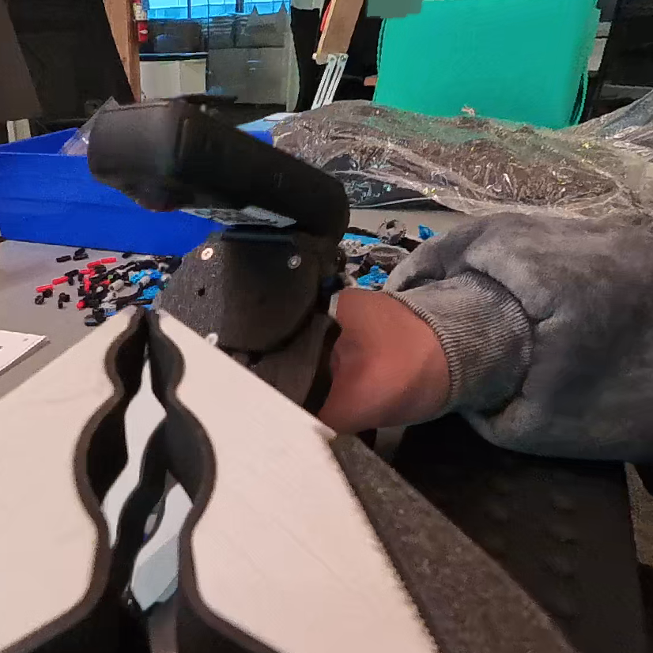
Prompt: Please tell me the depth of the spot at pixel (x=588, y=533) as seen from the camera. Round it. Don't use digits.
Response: twenty-nine centimetres

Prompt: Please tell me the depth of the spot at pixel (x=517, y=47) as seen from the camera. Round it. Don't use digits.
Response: one hundred forty-six centimetres

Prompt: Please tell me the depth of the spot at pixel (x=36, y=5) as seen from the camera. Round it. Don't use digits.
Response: one hundred sixty-nine centimetres

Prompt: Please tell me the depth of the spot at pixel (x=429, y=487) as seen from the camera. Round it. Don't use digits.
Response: thirty-one centimetres

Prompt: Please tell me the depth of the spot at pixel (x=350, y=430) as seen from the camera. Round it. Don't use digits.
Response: twenty-seven centimetres

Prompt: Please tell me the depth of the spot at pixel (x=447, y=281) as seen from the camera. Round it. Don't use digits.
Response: thirty-three centimetres

